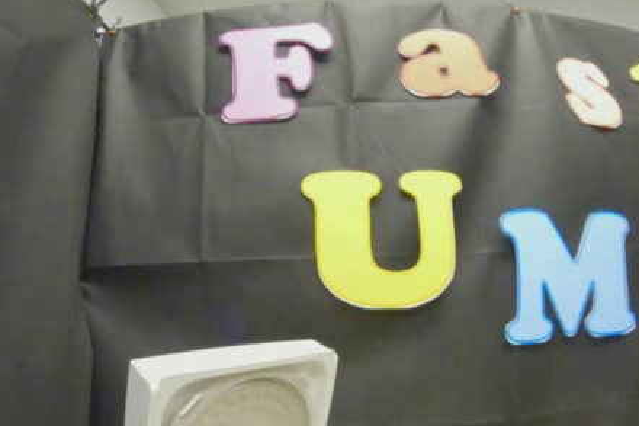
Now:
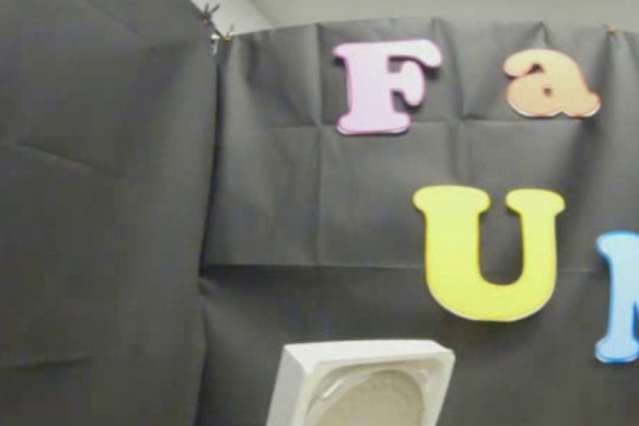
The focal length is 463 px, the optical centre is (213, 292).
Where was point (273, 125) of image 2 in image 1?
[155, 118]
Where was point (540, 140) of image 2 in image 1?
[436, 120]
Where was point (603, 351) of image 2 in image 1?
[513, 333]
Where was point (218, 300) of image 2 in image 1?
[102, 303]
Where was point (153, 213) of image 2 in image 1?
[27, 216]
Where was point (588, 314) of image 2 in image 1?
[494, 296]
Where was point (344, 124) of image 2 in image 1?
[228, 113]
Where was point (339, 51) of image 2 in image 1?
[225, 39]
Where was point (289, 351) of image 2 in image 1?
[137, 367]
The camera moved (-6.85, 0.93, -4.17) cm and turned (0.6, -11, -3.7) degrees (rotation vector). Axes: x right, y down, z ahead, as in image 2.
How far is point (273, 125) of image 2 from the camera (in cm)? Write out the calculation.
In image 1: (155, 118)
Lens distortion: too large to triangulate
Depth by eye ≈ 120.1 cm
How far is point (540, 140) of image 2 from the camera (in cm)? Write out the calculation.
In image 1: (436, 120)
Lens distortion: too large to triangulate
Depth by eye ≈ 86.0 cm
